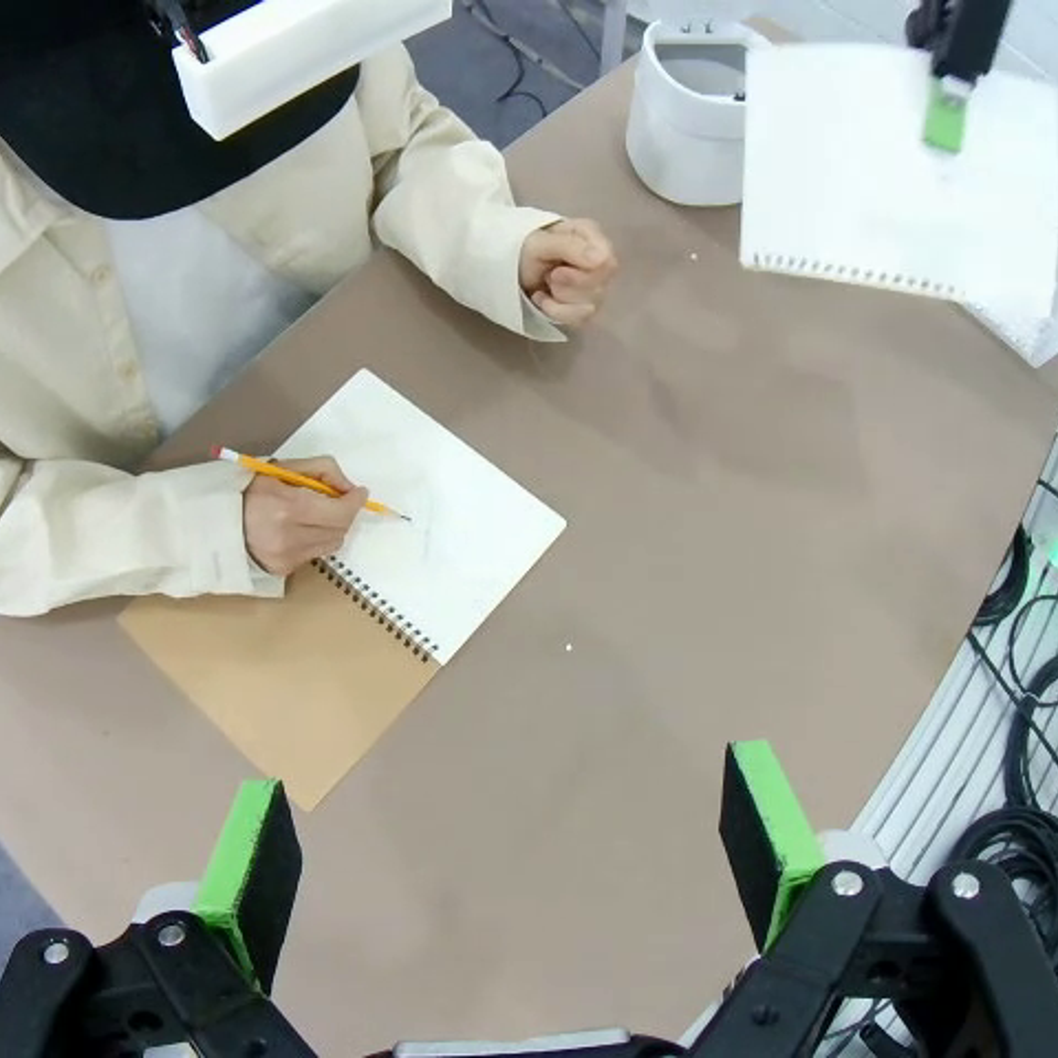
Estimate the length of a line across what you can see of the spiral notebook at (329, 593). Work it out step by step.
True span ≈ 27.9 cm
Endpoints: (210, 718), (469, 448)
Span in the image = sqrt((469 - 210)^2 + (718 - 448)^2) = 374 px
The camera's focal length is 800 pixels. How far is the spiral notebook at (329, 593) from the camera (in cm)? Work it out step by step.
Depth = focal length * true span / span in the image = 800 * 27.9 / 374 = 59.7 cm
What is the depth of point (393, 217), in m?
0.637
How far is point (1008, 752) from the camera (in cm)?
64.4
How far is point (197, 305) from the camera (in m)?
0.594
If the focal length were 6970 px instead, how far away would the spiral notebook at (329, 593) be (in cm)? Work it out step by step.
Depth = focal length * true span / span in the image = 6970 * 27.9 / 374 = 520.0 cm
